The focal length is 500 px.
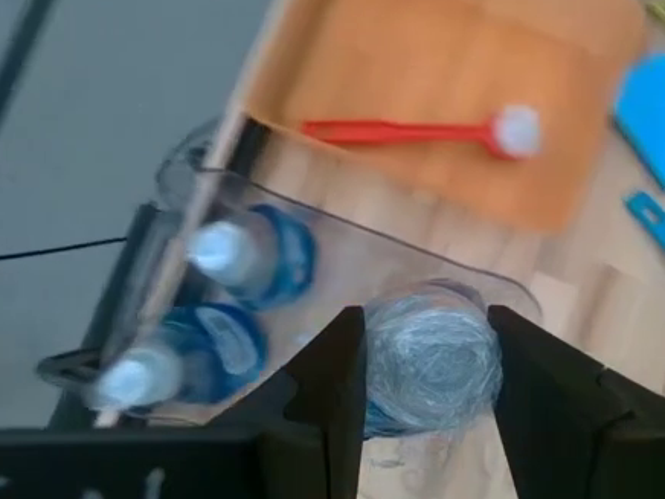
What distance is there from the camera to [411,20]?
421 mm

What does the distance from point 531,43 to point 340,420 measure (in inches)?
16.74

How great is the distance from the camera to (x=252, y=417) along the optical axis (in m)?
0.063

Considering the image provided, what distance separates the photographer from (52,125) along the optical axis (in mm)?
1380

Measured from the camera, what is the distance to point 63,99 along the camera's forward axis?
4.532ft

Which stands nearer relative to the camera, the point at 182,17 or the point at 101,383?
the point at 101,383

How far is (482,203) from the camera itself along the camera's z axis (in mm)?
403

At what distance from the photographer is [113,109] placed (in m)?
1.360

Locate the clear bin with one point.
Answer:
(183,273)

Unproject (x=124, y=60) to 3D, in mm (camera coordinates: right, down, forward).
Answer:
(-548, -503, 1366)

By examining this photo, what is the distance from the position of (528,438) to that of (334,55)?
405 millimetres

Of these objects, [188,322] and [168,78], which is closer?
[188,322]

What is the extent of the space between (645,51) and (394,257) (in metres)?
0.278

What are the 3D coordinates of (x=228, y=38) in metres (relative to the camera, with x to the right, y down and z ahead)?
(-0.272, -0.555, 1.330)

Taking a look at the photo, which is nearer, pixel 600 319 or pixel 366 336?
pixel 366 336

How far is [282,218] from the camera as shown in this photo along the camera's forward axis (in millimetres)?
346

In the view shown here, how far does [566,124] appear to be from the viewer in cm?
39.6

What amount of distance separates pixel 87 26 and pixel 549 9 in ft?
4.458
